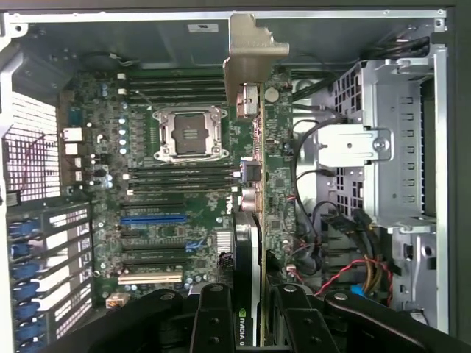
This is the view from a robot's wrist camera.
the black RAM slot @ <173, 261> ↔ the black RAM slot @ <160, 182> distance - 112 mm.
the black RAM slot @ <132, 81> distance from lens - 392 mm.
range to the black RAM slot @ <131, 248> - 404 mm.
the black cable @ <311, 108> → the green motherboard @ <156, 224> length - 277 mm.
